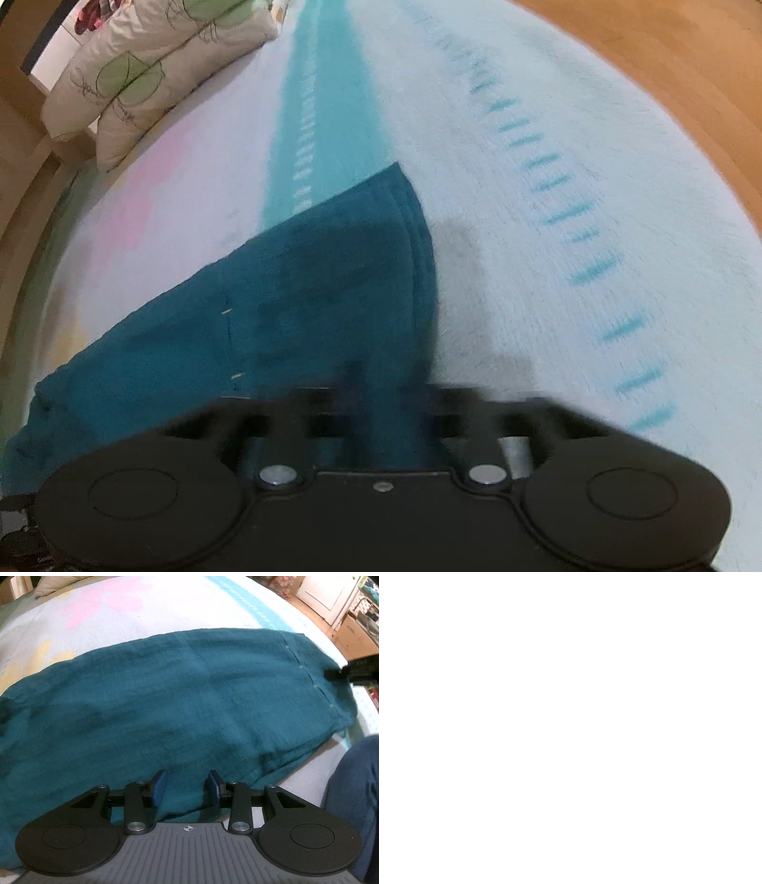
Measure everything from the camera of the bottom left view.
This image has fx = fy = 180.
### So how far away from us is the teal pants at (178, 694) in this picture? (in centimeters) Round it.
18

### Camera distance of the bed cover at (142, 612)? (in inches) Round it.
10

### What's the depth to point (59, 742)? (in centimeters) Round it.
15

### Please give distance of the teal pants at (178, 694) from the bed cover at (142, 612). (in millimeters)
210

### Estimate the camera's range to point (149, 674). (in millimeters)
186

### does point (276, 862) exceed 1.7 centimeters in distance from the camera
yes

